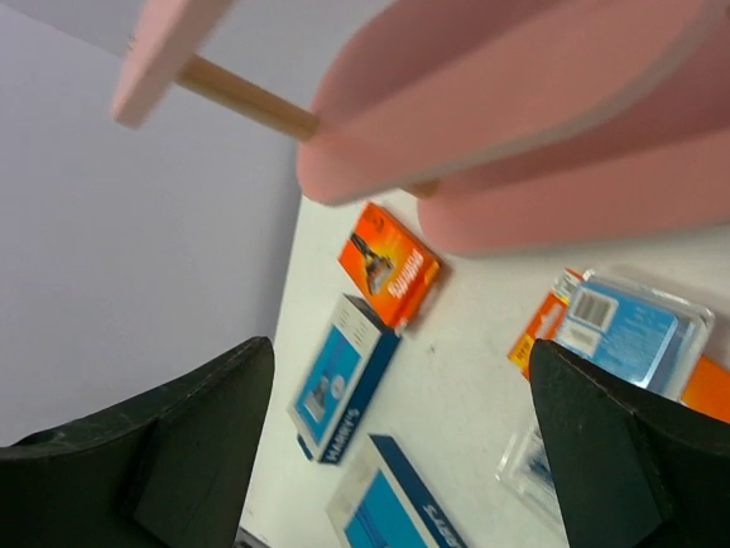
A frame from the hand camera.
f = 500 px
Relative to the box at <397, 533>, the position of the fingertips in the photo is higher.
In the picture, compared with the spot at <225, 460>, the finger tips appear higher.
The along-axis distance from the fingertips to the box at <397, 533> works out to 0.04 m.
